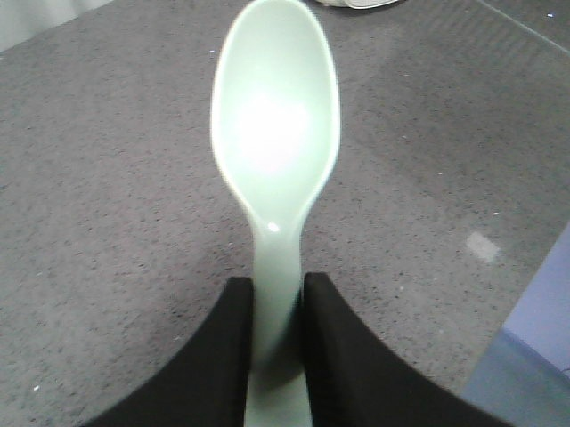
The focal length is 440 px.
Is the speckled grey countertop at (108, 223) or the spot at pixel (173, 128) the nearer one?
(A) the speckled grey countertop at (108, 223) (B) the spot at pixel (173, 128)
(A) the speckled grey countertop at (108, 223)
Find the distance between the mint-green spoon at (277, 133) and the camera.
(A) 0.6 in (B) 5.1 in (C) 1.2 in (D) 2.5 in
(B) 5.1 in
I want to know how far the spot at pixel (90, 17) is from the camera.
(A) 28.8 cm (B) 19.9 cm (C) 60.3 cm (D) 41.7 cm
(C) 60.3 cm
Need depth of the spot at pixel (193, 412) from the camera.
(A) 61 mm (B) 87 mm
(A) 61 mm
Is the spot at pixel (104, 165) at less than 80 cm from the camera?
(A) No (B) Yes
(B) Yes
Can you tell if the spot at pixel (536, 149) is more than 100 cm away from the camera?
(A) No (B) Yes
(A) No
